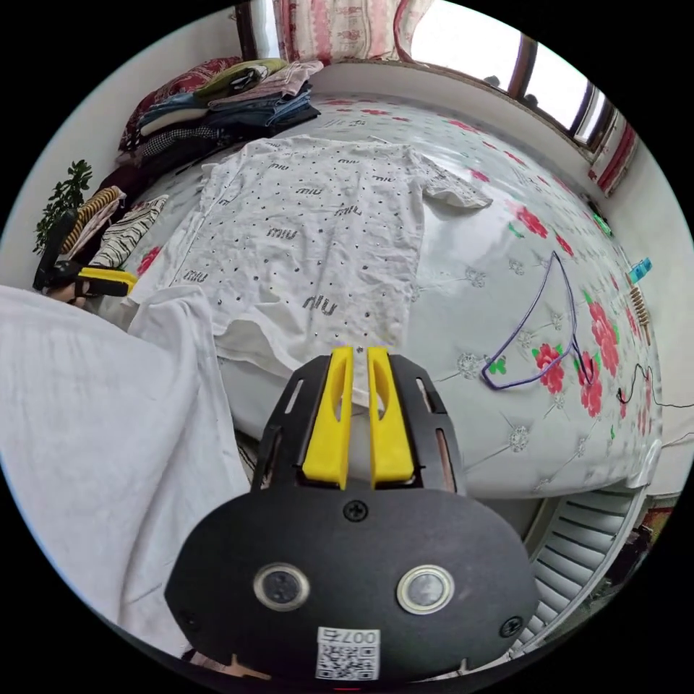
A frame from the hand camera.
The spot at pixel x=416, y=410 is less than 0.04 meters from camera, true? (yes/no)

No.

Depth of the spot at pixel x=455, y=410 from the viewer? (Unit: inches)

Roughly 7.9 inches from the viewpoint.

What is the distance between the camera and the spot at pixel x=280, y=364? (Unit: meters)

It's roughly 0.203 meters from the lens.

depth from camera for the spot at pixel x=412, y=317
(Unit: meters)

The camera is 0.230 meters from the spot at pixel x=412, y=317.

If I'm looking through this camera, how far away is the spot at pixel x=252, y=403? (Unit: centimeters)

19.9 centimeters, roughly.

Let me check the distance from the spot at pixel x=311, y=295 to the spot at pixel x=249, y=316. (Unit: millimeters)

Roughly 80 millimeters.

